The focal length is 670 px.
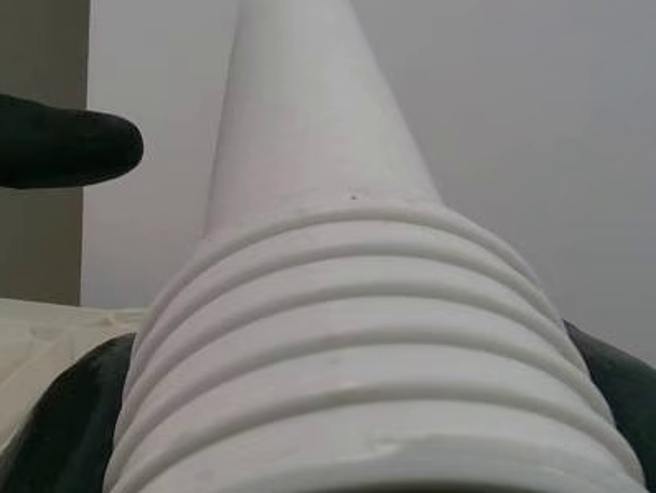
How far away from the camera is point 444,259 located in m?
0.062

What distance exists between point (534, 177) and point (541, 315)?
0.520 m

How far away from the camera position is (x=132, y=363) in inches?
2.62

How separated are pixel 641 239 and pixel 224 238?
552 millimetres

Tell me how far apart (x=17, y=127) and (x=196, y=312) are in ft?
0.482

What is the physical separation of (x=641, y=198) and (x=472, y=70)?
0.168 m

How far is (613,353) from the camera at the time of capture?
0.243 ft

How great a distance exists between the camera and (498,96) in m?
0.555

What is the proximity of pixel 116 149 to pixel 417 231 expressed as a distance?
0.151 metres

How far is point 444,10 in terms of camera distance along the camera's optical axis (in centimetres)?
55.3

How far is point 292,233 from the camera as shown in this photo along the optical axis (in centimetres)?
6.2

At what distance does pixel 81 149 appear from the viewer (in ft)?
0.617

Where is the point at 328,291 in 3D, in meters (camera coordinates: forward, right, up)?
(0.056, 0.000, -0.004)

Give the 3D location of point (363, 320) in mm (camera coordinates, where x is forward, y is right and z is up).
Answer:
(55, 3, -6)

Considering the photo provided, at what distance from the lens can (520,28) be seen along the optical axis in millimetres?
545

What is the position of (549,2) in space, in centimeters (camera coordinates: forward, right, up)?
(54.0, 17.0, 18.7)

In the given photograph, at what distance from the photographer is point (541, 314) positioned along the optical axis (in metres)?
0.065

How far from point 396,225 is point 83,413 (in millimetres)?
36
